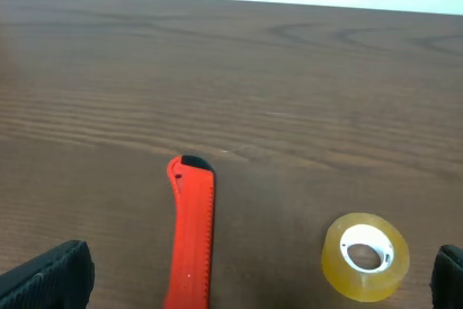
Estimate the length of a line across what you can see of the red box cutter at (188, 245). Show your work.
True span ≈ 2.4 cm
Opposite edges: (174, 245), (211, 246)
Span in the image = √((211 − 174)² + (246 − 245)²) = 37 px
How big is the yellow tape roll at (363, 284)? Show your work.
True span ≈ 5.8 cm
Opposite edges: (345, 294), (383, 218)
Span in the image = √((383 − 345)² + (294 − 218)²) = 85 px
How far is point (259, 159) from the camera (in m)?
0.320
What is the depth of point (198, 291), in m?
0.218
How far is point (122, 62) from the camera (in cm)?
43.3
